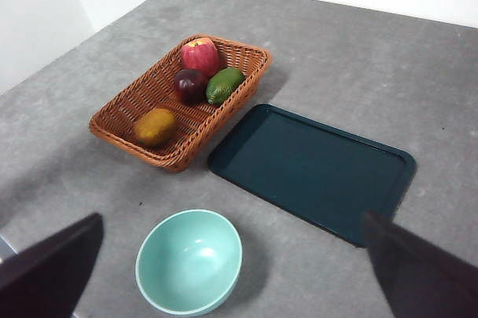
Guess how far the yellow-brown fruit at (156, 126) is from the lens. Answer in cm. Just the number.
55.3
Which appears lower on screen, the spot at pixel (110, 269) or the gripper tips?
the spot at pixel (110, 269)
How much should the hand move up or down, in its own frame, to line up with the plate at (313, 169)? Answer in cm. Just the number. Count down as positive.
15.5
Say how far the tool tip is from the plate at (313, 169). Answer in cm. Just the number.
40.2
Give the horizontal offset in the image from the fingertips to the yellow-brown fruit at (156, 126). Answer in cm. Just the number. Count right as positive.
-11.9
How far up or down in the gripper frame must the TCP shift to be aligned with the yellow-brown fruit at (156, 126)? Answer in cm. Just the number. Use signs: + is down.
11.1
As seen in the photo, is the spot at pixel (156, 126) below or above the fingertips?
above
